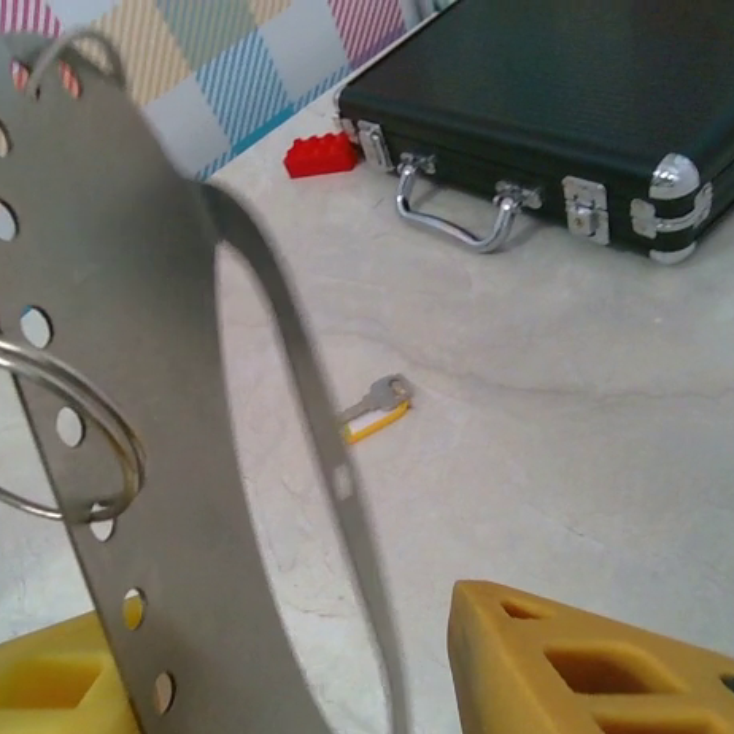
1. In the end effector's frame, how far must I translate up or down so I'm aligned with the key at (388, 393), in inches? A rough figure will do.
4 inches down
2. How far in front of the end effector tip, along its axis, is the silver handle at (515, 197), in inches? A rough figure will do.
13 inches
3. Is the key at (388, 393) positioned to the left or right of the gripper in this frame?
right
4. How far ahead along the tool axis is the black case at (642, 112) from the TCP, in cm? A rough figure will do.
30 centimetres
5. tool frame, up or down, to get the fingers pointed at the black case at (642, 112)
up
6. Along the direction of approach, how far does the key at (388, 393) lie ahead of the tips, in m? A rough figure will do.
0.26 metres
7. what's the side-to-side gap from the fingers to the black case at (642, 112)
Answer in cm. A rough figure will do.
17 centimetres right
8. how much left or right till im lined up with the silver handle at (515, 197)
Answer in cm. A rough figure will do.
12 centimetres right
